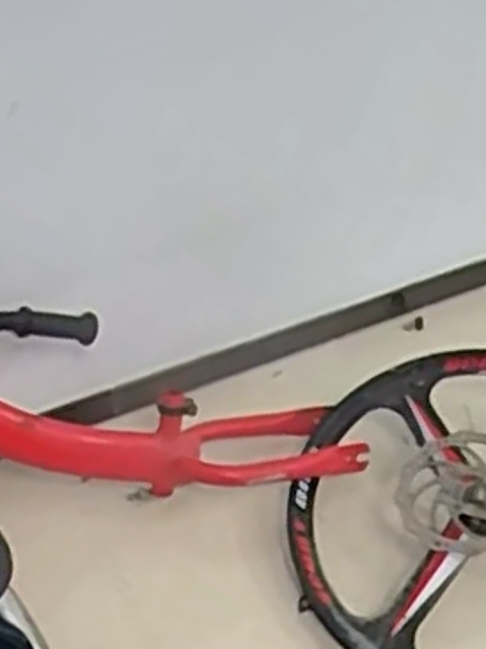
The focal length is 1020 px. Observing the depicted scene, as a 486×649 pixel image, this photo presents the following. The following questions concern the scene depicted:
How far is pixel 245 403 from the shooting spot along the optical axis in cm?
136.6

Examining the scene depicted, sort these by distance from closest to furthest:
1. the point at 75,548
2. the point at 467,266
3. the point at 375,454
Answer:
the point at 75,548 → the point at 375,454 → the point at 467,266

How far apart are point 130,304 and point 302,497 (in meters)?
0.291

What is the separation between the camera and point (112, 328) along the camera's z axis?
112.2cm

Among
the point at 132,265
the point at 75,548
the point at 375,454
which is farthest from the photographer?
the point at 375,454

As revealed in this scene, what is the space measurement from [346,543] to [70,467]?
337 mm

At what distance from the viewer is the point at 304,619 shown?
3.566 ft

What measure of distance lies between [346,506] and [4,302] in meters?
0.474

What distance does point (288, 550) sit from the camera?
3.704ft

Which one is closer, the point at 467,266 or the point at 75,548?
the point at 75,548

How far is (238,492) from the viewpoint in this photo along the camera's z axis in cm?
116.6

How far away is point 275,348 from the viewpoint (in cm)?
134.9

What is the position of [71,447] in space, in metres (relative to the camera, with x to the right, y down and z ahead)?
(-0.187, 0.135, 1.106)

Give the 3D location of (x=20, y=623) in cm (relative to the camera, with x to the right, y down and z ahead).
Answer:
(-10.3, 13.8, 46.3)

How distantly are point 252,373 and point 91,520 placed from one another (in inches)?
12.05

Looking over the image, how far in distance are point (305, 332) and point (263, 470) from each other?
295 millimetres

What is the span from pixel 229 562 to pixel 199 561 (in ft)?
0.114

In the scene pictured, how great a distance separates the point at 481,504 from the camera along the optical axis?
107.9cm

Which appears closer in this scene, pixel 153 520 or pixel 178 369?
pixel 153 520

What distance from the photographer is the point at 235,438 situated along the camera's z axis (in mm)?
1229

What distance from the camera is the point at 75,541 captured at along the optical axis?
1165 mm

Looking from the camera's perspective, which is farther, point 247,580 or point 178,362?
point 178,362

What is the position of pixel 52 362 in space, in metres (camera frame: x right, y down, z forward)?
(-0.207, 0.042, 1.107)
